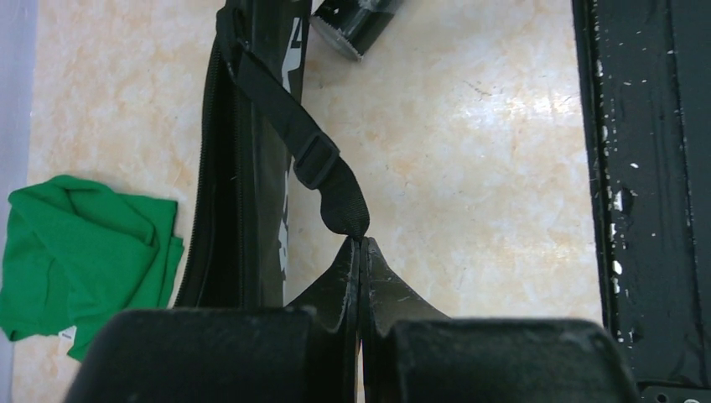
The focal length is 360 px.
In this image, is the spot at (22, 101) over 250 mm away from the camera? Yes
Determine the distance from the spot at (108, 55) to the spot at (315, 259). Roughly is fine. 407 mm
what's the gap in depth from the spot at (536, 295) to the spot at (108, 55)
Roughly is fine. 148 mm
